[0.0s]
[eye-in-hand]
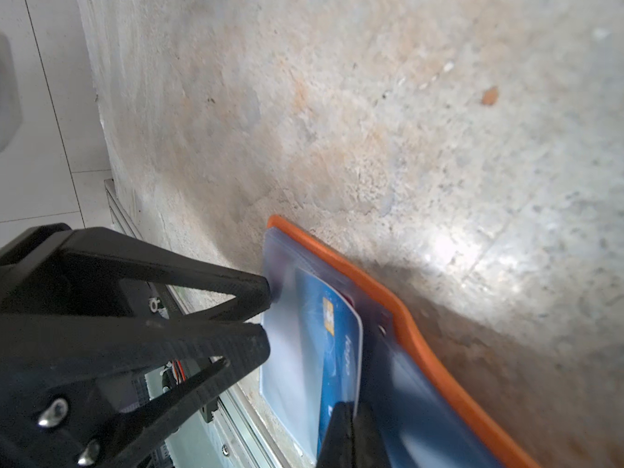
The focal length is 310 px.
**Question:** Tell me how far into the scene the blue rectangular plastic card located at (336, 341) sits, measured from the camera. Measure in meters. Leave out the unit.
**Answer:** 0.108

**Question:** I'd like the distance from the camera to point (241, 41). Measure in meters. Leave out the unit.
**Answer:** 0.137

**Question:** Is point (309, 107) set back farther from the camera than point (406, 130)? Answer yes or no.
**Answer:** Yes

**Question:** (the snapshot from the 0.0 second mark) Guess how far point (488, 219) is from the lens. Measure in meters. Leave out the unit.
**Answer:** 0.068

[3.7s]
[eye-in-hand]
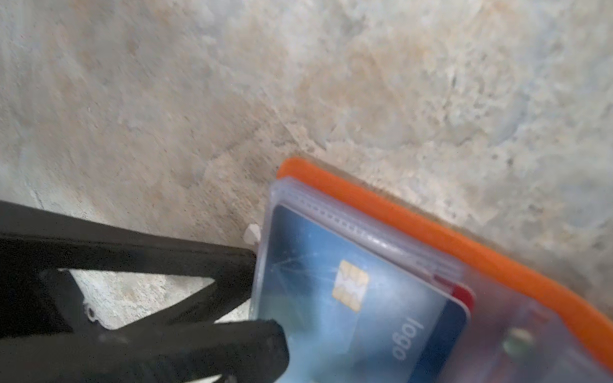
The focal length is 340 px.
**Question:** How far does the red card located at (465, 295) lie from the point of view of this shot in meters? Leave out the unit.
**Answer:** 0.066

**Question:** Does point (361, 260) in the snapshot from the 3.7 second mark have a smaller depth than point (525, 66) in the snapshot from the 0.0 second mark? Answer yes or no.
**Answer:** No

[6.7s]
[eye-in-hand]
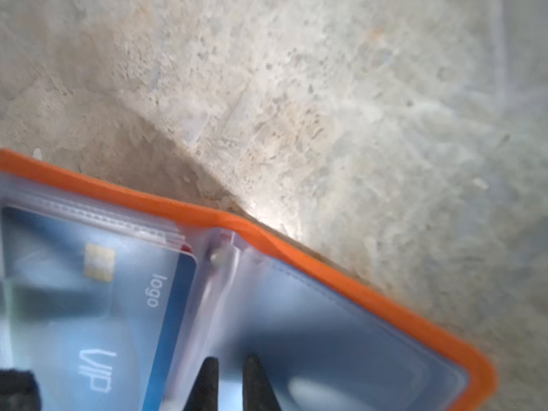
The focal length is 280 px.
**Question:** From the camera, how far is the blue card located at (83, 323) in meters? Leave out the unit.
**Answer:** 0.078

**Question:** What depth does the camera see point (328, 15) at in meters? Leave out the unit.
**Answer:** 0.069

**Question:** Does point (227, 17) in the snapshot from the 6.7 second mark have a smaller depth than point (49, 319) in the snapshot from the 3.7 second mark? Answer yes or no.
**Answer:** Yes

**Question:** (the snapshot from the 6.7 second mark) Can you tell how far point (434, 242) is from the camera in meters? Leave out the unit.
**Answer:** 0.073

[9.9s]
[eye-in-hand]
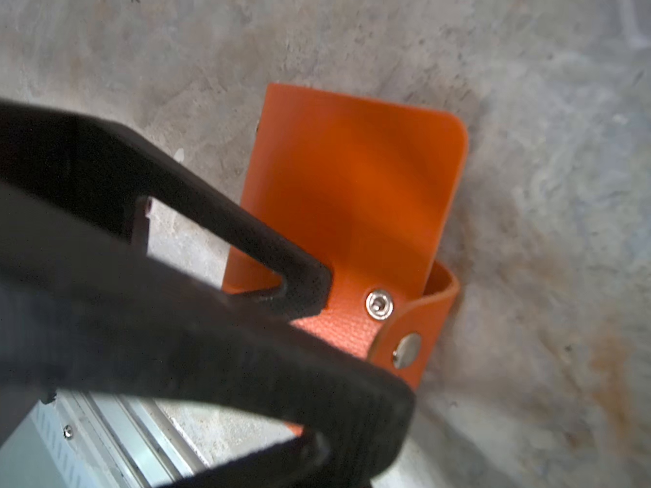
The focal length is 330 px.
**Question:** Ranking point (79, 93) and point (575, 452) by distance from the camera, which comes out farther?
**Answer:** point (79, 93)

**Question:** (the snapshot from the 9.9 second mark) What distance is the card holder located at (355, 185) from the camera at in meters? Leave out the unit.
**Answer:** 0.097

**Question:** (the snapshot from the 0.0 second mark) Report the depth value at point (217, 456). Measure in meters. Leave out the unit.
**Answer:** 0.325

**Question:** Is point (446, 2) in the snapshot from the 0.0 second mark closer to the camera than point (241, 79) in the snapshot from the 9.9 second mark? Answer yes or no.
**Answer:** Yes

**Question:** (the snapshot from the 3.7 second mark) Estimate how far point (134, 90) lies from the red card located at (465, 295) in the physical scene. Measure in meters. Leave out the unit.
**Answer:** 0.135

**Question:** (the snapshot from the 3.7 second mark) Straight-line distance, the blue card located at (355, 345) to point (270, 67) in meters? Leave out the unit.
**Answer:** 0.073

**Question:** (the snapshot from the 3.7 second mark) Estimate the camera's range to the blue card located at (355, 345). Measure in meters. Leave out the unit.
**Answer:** 0.082

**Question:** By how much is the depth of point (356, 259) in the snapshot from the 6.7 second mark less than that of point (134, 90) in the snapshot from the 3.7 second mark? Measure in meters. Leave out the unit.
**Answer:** 0.062

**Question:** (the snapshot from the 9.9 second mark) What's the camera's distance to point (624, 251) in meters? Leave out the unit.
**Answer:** 0.079

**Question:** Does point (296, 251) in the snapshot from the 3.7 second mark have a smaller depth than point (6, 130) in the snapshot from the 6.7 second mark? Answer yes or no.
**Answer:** Yes

